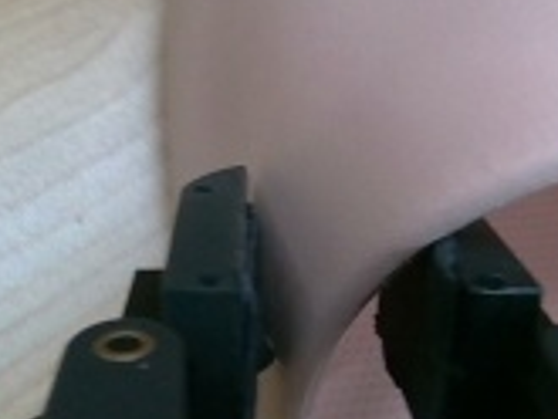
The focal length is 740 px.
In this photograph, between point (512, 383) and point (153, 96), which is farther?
point (153, 96)

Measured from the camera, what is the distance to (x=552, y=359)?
7.2cm

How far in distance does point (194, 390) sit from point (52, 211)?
0.241 feet

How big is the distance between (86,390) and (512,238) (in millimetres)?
122

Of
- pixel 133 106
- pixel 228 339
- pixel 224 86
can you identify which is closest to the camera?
pixel 228 339

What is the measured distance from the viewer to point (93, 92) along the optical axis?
0.148 meters

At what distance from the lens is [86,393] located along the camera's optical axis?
65 mm

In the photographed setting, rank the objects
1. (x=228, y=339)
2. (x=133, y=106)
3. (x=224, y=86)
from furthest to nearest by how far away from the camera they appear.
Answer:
(x=133, y=106), (x=224, y=86), (x=228, y=339)

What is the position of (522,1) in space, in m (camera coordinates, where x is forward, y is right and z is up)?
(0.090, 0.029, 0.025)

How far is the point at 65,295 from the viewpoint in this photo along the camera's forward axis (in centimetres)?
13.7

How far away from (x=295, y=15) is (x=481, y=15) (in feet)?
0.100

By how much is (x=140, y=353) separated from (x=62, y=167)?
0.079 metres

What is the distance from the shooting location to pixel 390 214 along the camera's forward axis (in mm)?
86

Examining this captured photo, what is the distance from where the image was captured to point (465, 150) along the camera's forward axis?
0.275 feet

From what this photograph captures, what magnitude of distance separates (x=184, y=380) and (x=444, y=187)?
0.119 ft

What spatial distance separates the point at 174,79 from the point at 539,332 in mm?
98

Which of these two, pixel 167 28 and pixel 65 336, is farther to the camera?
pixel 167 28

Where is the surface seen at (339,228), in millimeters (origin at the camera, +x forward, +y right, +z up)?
(90, 7, -2)

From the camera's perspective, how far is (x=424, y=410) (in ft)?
0.281

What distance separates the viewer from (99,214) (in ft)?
0.467

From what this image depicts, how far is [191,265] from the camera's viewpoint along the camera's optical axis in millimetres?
81

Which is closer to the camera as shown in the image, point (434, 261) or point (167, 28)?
point (434, 261)

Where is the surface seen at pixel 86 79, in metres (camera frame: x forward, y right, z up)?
(0.149, -0.039, 0.027)
